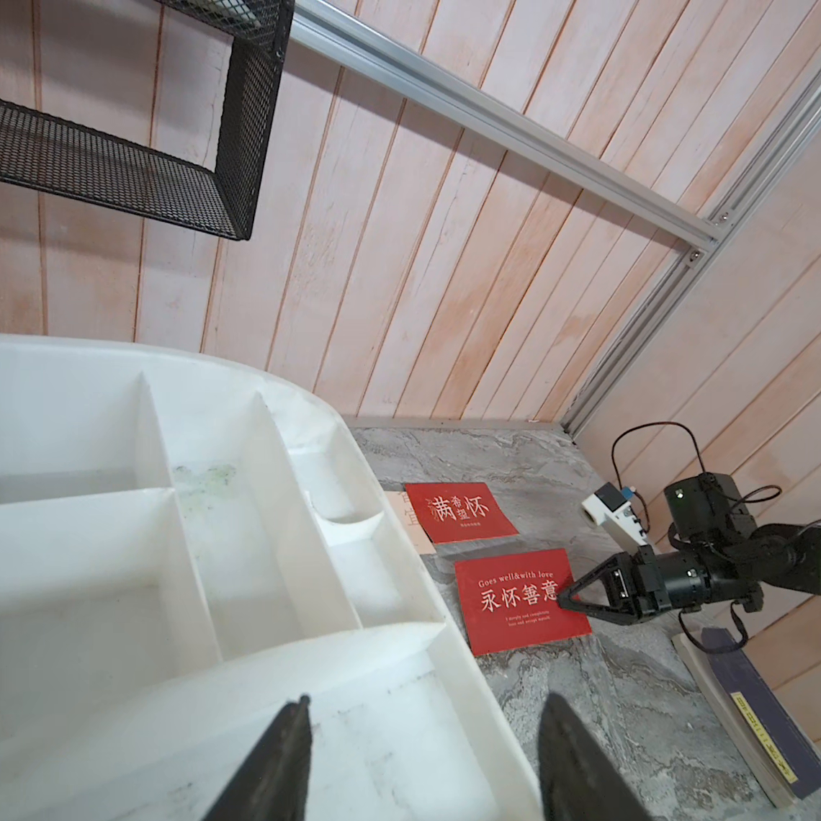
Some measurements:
Operator: In 3D, how far are the fingertips from the white organizer at pixel 173,568?
Robot: 11.5 cm.
